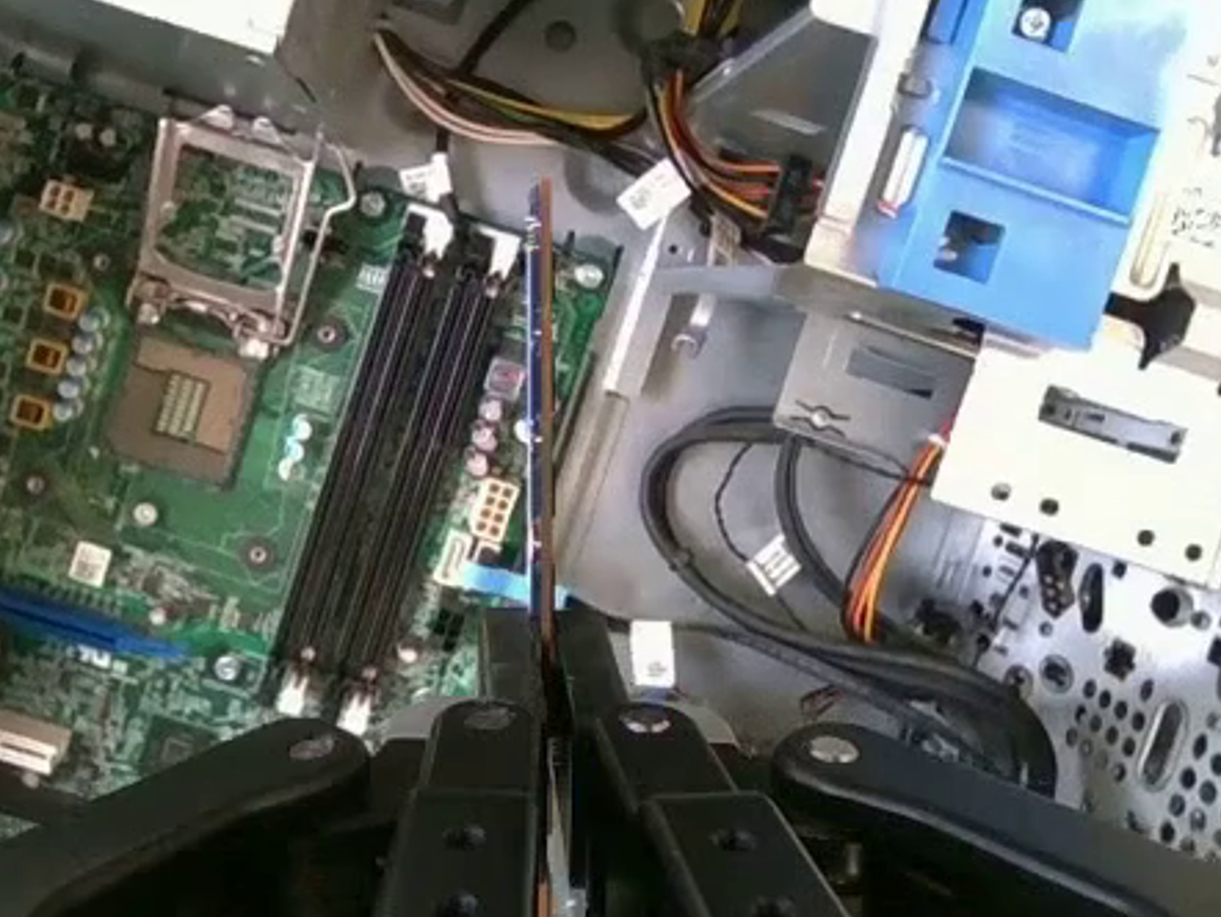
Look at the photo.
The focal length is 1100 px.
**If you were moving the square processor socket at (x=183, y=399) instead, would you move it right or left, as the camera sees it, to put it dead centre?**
right

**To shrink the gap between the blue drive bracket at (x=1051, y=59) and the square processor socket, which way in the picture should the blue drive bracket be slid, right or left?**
left

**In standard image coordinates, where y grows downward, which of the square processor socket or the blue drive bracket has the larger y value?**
the square processor socket

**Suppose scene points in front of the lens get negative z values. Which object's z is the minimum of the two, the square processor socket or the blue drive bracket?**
the square processor socket

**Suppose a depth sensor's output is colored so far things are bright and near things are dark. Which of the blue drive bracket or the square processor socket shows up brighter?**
the square processor socket

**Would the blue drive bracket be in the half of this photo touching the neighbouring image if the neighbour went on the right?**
yes

